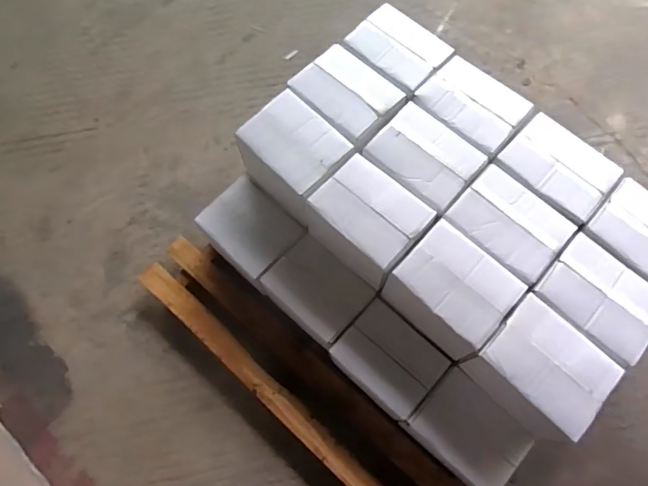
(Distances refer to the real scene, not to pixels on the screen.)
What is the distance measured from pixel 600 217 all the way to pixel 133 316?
3.978ft

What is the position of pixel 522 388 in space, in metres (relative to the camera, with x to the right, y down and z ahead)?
(0.370, 0.270, 0.951)

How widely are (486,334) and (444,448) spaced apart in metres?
0.318

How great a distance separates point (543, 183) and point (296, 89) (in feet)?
1.903

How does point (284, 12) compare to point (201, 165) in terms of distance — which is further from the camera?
point (284, 12)

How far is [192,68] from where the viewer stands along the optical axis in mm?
1769

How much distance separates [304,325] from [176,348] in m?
0.430

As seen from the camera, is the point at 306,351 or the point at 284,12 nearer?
the point at 306,351

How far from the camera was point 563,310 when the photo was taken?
3.297ft

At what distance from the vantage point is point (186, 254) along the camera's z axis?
56.06 inches

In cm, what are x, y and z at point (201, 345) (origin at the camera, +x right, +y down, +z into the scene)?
(-33.3, 27.6, 138.2)

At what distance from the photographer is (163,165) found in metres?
1.620

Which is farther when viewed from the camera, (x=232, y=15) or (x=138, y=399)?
(x=232, y=15)

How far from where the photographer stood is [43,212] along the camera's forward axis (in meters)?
1.564

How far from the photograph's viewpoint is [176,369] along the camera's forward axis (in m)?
1.397

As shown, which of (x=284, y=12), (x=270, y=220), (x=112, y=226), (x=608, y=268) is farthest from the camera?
(x=284, y=12)

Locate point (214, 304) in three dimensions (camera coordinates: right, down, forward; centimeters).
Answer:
(-30.2, 17.2, 141.4)

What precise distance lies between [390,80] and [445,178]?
0.278 metres

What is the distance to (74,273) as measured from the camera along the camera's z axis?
153.6 cm

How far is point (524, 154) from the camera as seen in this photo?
44.04 inches

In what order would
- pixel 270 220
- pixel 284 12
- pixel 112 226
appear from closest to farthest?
pixel 270 220, pixel 112 226, pixel 284 12

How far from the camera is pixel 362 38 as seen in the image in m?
1.238

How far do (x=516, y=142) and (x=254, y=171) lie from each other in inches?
24.24
